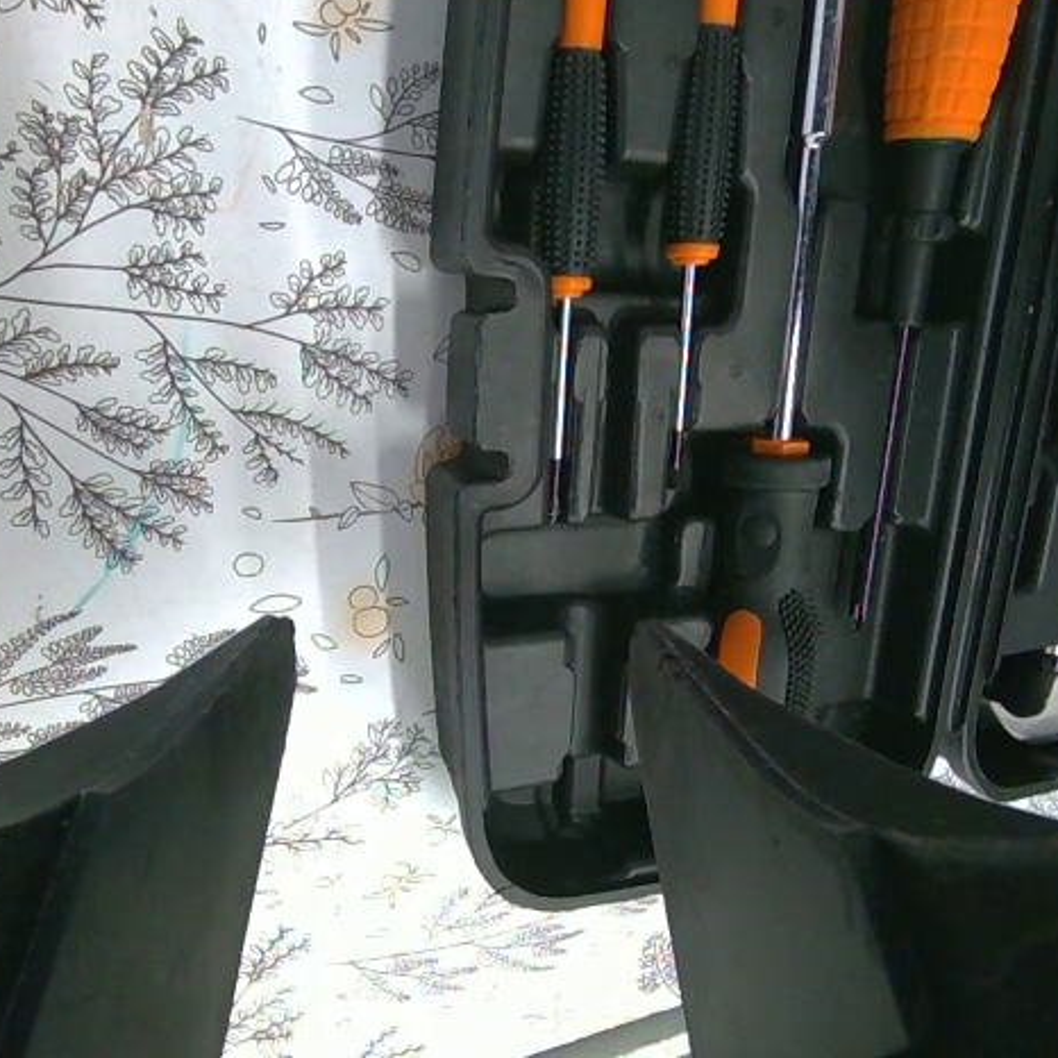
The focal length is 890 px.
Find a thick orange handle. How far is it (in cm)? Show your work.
Location: (956, 14)
Endpoints: (888, 50), (1004, 57)
Span in the image = sqrt((1004 - 888)**2 + (57 - 50)**2) = 116 px
Real span ~ 2.4 cm
Distance = focal length * real span / span in the image = 890 * 2.4 / 116 = 18.4 cm
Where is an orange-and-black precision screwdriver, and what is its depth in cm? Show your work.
Location: (573, 137)
Endpoints: (535, 241), (594, 245)
Span in the image = sqrt((594 - 535)**2 + (245 - 241)**2) = 59 px
Real span ~ 1.2 cm
Distance = focal length * real span / span in the image = 890 * 1.2 / 59 = 18.1 cm
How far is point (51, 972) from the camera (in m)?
0.07
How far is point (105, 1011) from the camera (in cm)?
7.6
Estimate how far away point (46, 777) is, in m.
0.08
